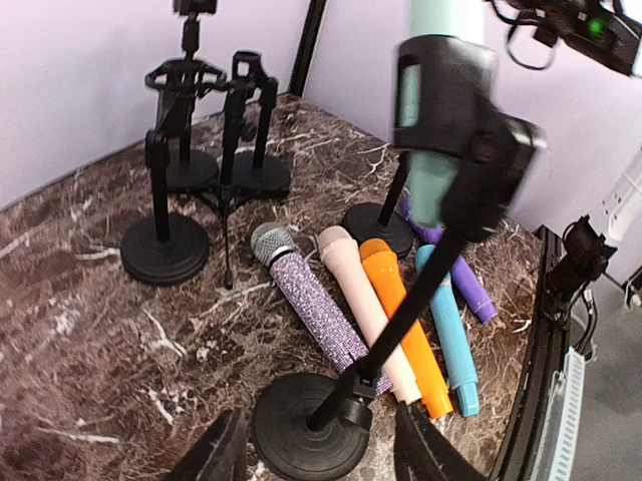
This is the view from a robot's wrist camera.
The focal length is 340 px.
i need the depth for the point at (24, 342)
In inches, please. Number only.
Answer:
10.4
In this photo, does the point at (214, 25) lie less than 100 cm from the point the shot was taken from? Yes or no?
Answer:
yes
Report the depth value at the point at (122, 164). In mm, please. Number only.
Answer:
492
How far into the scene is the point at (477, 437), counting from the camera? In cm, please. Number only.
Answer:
31.1
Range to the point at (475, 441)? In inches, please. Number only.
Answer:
12.1
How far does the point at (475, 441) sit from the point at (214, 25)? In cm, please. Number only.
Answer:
77.0
